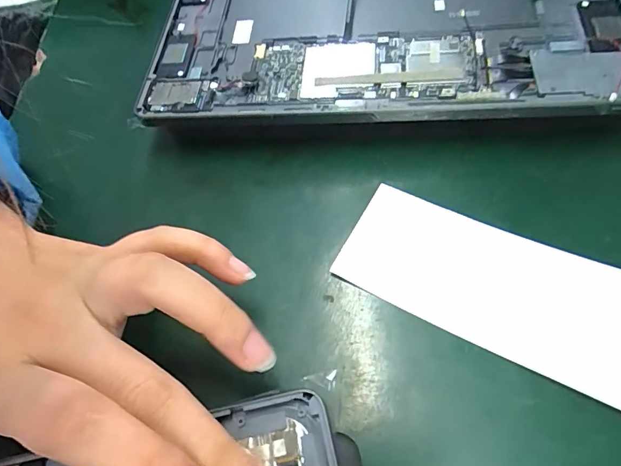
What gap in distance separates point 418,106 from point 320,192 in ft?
0.21

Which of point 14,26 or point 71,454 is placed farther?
point 14,26

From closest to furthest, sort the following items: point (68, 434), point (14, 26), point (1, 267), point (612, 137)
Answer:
point (68, 434), point (1, 267), point (612, 137), point (14, 26)

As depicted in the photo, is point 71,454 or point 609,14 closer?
point 71,454

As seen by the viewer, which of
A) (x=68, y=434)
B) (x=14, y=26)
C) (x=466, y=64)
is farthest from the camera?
(x=14, y=26)

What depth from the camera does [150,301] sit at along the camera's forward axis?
0.450ft

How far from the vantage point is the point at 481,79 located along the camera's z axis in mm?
216

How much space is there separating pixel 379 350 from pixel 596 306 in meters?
0.10

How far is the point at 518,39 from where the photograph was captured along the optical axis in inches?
8.94

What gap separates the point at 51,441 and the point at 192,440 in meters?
0.04

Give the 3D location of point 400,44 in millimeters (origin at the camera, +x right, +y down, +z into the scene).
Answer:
(48, -102, 232)

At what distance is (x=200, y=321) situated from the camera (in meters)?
0.14

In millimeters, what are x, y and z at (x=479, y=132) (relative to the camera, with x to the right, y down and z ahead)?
(83, -49, 212)

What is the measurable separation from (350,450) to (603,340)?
0.431 ft

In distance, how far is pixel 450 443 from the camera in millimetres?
166

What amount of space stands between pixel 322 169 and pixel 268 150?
33 mm

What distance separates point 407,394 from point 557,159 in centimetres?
13.0

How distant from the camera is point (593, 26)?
0.744 feet

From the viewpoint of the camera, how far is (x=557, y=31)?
0.754 ft

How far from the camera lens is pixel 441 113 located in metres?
0.21

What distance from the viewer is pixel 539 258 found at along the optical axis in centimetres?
20.1

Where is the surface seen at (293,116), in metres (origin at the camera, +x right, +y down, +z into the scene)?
(-0.009, -0.059, 0.215)
